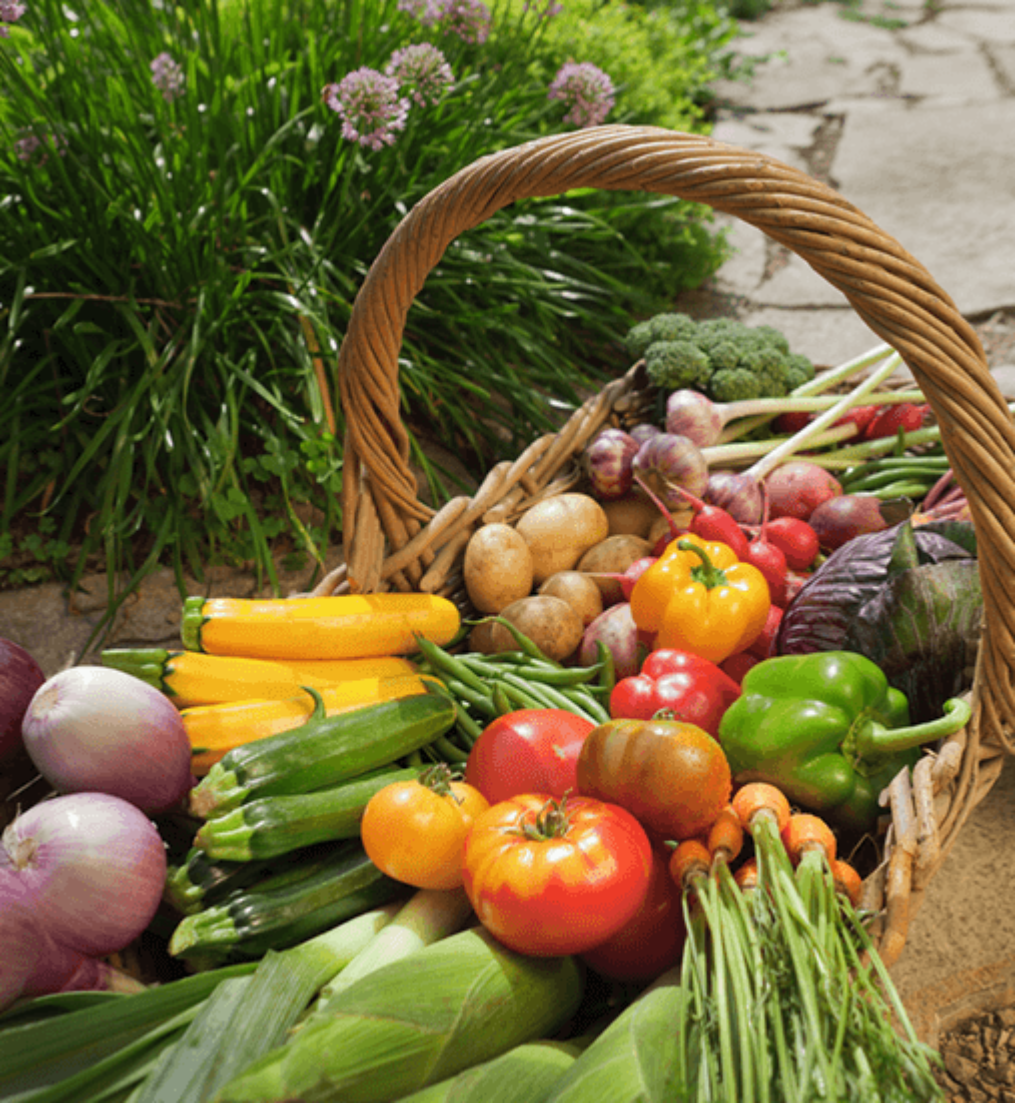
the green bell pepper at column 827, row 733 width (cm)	7.7
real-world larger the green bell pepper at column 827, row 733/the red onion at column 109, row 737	green bell pepper
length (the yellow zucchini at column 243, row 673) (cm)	16.6
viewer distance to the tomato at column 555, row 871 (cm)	50.8
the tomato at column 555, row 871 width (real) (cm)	7.7
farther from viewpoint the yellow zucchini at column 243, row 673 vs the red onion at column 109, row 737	yellow zucchini
